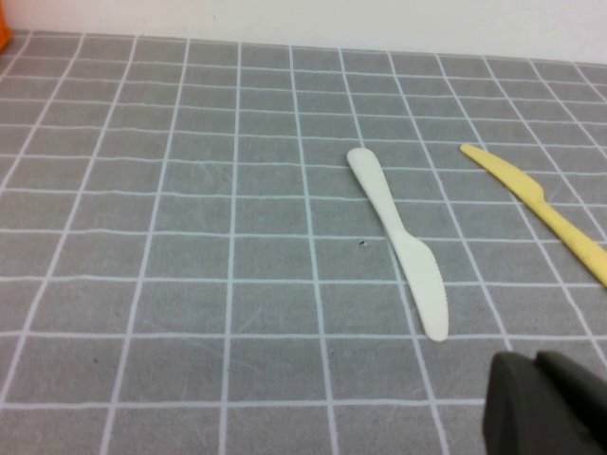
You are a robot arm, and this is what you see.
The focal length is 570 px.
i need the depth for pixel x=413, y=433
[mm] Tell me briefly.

I'd say 269 mm.

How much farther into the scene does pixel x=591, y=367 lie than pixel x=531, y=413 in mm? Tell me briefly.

by 218 mm

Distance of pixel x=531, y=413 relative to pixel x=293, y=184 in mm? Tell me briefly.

320 mm or so.

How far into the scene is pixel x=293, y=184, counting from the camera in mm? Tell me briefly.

400 mm from the camera.

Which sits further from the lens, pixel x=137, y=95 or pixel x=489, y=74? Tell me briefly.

I think pixel x=489, y=74.

